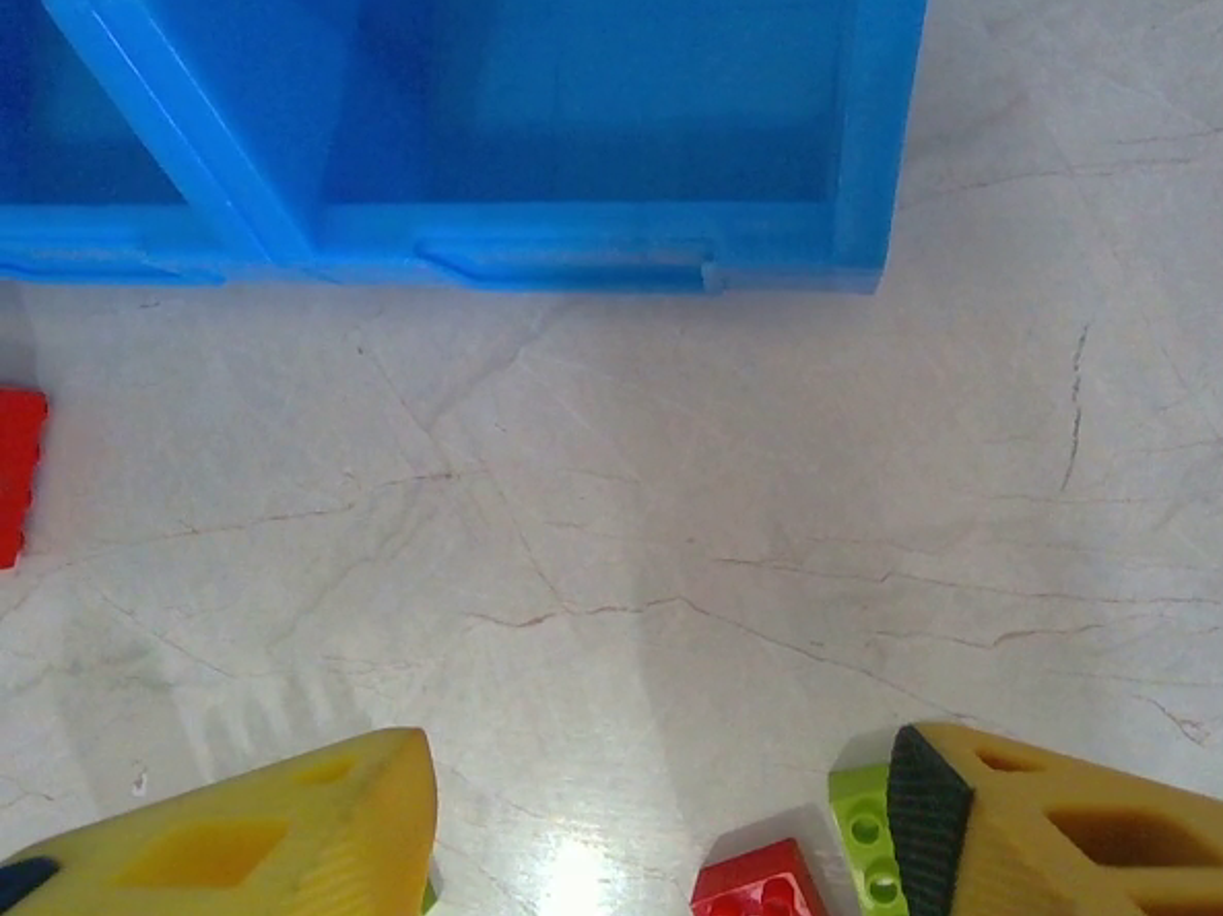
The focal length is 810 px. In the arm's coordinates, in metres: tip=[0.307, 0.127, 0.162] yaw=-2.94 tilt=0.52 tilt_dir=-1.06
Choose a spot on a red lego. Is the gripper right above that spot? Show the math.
Red lego: at (757, 906)
Spot straight below the gripper: (748, 600)
Offset right in the picture ≈ 0.003 m
Offset up in the picture ≈ -0.082 m
Picture right, in the arm's axes = (cos(yaw), sin(yaw)) = (cos(-2.94), sin(-2.94)) = (-0.980, -0.200)
Picture up, in the arm's axes = (-sin(yaw), cos(yaw)) = (0.200, -0.980)
Move = offset right × picture right + offset up × picture up = 0.003 × (-0.980, -0.200) + (-0.082) × (0.200, -0.980) = (-0.019, 0.080) m
Target = tip + move = (0.307, 0.127) + (-0.019, 0.080) = (0.288, 0.207) m
Length of the move = √((-0.019)² + 0.080²) = 0.082 m
Lined up (within 0.02 m)? 0.082 ≥ 0.02, so no
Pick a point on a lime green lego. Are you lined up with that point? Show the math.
Lime green lego: at (858, 793)
Spot straight below the gripper: (748, 600)
Offset right in the picture ≈ 0.031 m
Offset up in the picture ≈ -0.050 m
Picture right, in the arm's axes = (cos(yaw), sin(yaw)) = (cos(-2.94), sin(-2.94)) = (-0.980, -0.200)
Picture up, in the arm's axes = (-sin(yaw), cos(yaw)) = (0.200, -0.980)
Move = offset right × picture right + offset up × picture up = 0.031 × (-0.980, -0.200) + (-0.050) × (0.200, -0.980) = (-0.040, 0.043) m
Target = tip + move = (0.307, 0.127) + (-0.040, 0.043) = (0.267, 0.170) m
Length of the move = √((-0.040)² + 0.043²) = 0.059 m
Lined up (within 0.02 m)? 0.059 ≥ 0.02, so no
